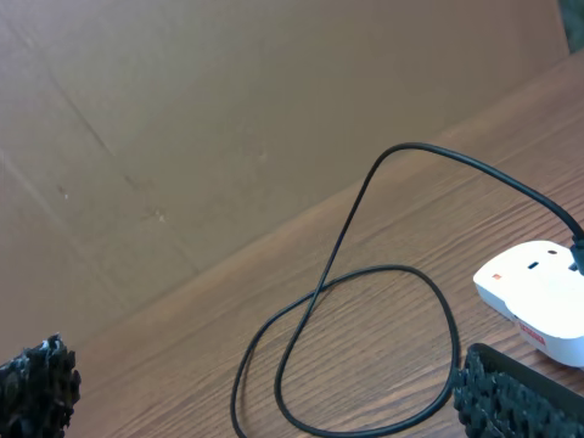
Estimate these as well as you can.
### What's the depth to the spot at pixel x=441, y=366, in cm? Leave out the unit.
29.0

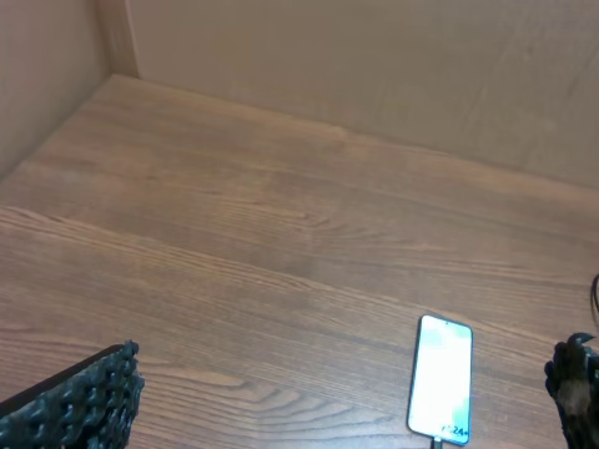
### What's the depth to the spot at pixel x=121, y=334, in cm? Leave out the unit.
52.2

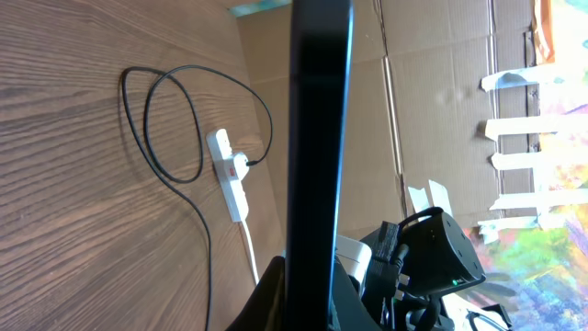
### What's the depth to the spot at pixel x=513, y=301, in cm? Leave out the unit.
105.0

